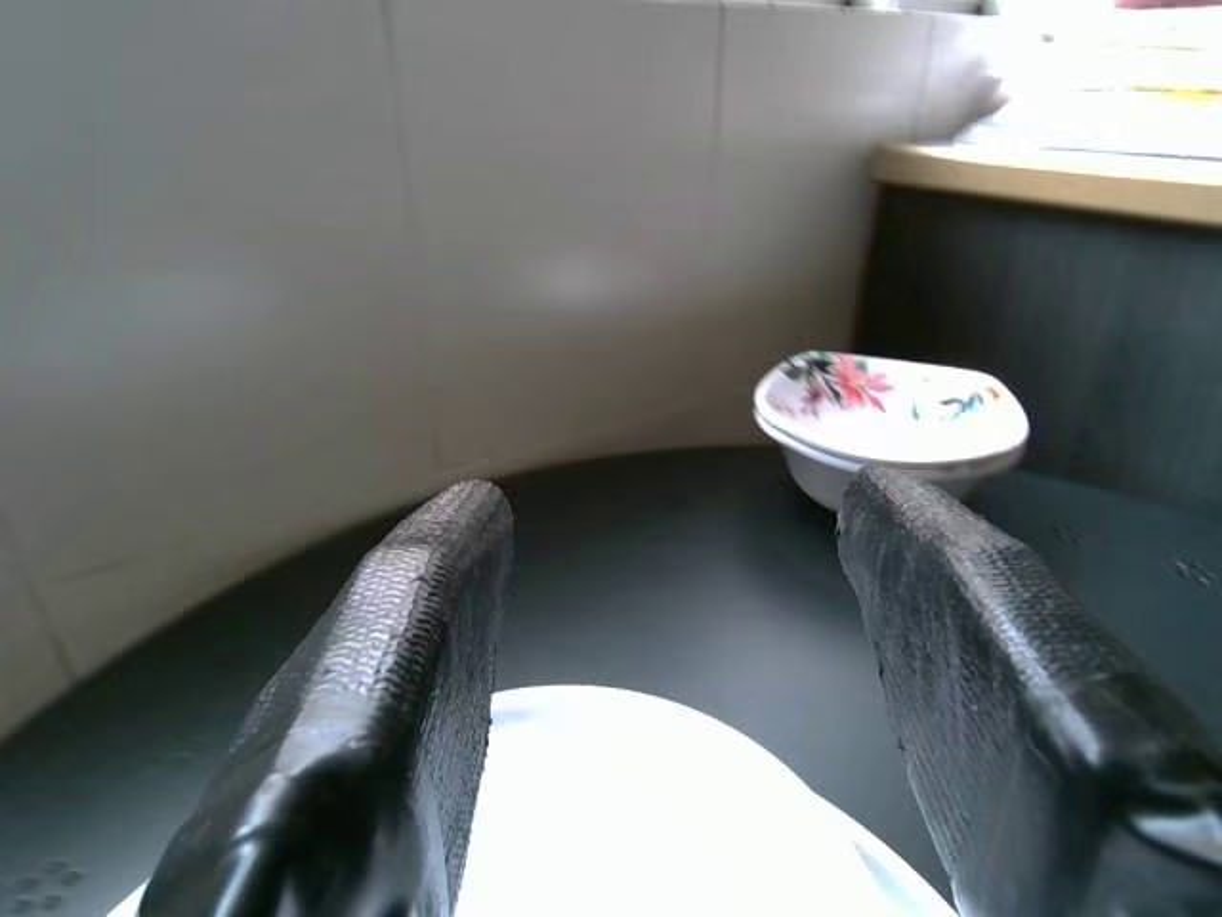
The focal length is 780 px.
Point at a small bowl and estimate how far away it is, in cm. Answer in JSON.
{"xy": [894, 417], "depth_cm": 43.6}
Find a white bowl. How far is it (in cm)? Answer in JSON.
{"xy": [650, 782], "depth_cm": 19.8}
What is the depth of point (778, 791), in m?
0.18
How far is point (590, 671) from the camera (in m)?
0.30
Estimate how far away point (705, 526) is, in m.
0.39
